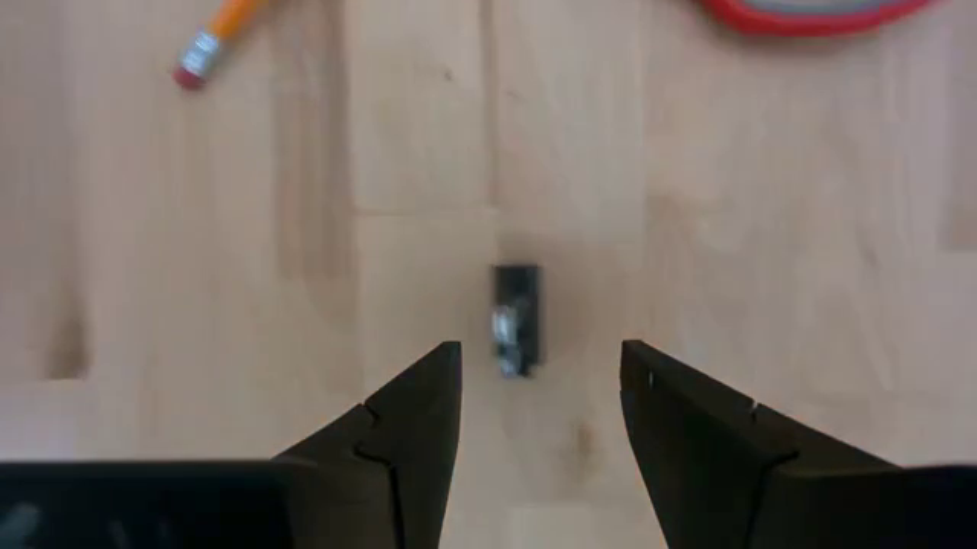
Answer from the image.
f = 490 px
Distance from the jaw tips to the small black clip seen at <518, 319> along the approach axis? No need to be exact. Spell it out.
=> Forty-six millimetres
